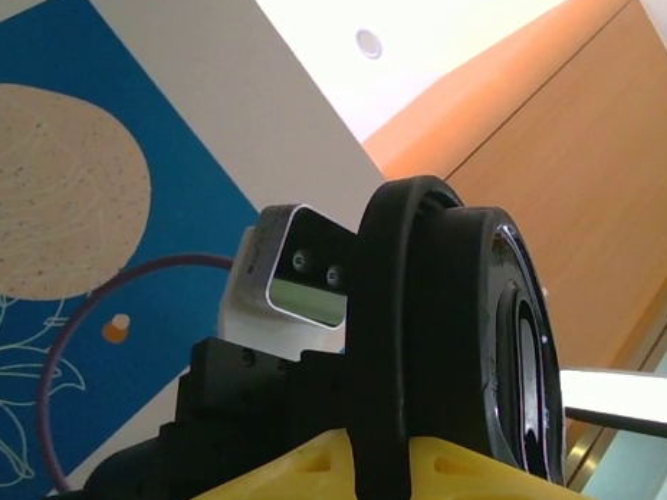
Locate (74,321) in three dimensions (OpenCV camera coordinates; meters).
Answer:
(-0.272, 0.075, 0.615)

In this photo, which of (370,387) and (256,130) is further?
(256,130)

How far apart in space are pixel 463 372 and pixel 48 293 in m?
0.621

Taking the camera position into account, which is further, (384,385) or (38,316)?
(38,316)

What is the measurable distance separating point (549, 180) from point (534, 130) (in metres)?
0.110

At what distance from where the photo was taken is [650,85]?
132.2 centimetres

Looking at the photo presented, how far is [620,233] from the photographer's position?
1.221 metres

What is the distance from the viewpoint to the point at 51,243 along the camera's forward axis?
2.064ft

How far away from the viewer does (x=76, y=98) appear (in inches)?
25.86

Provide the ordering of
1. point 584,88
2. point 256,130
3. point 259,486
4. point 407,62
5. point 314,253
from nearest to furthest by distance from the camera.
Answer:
point 259,486
point 314,253
point 256,130
point 584,88
point 407,62

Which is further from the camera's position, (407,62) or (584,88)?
(407,62)

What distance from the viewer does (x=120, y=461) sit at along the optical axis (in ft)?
0.821

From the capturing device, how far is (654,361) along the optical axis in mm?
1160

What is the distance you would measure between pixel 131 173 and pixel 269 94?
0.694 feet

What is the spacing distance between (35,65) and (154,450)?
55.7 cm

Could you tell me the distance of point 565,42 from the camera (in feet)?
4.062

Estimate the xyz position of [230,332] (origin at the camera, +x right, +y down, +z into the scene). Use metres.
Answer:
(-0.039, 0.032, 0.220)

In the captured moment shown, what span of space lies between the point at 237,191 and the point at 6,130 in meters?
0.255

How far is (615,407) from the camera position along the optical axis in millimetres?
702

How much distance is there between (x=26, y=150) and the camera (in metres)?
0.628

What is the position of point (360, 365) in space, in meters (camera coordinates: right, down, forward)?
(0.004, 0.019, 0.091)

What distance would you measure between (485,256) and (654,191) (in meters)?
1.401

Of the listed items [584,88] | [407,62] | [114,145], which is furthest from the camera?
[407,62]
